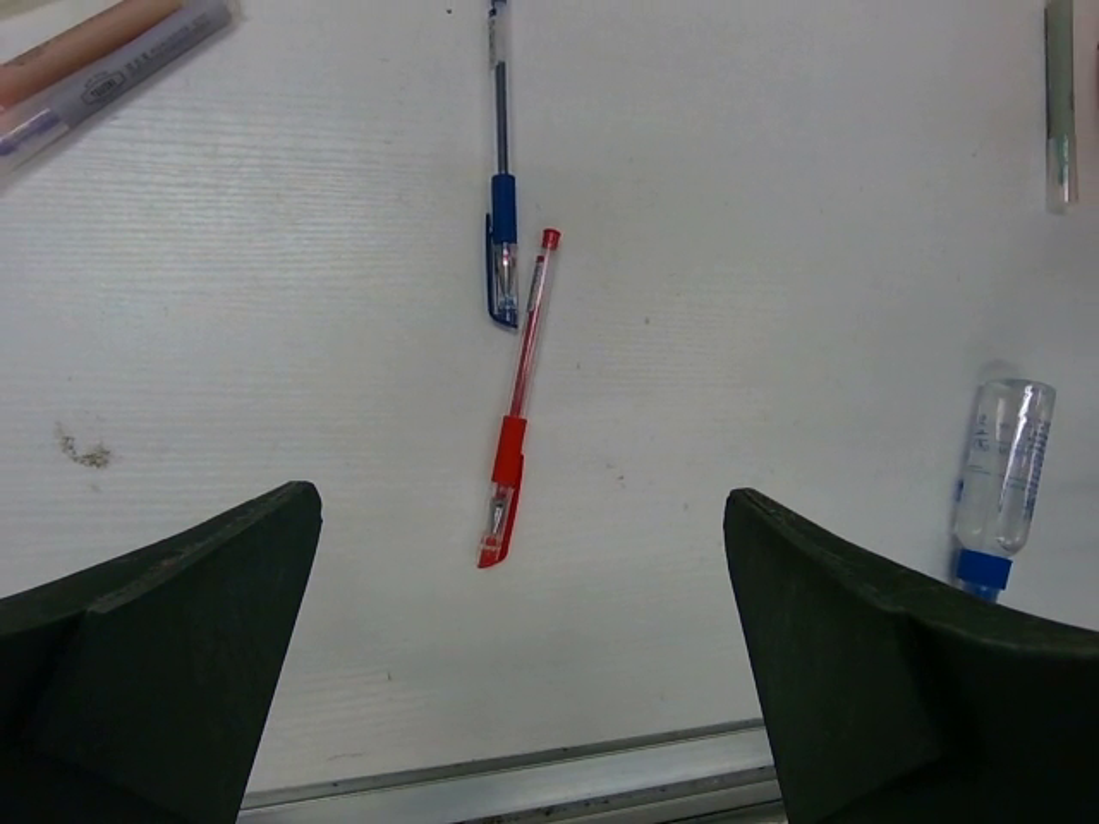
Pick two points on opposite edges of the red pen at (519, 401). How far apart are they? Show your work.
True size ≈ 14.7 cm
Edges: (492, 565), (548, 228)
Size in the image = √((548 - 492)² + (565 - 228)²) = 342 px
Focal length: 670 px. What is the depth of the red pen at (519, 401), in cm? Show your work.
Depth = focal length · true size / size in the image = 670 · 14.7 / 342 = 28.8 cm
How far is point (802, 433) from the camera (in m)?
0.329
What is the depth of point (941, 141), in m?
0.350
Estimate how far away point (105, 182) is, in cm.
25.2
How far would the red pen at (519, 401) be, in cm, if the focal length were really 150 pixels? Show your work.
Depth = focal length · true size / size in the image = 150 · 14.7 / 342 = 6.4 cm
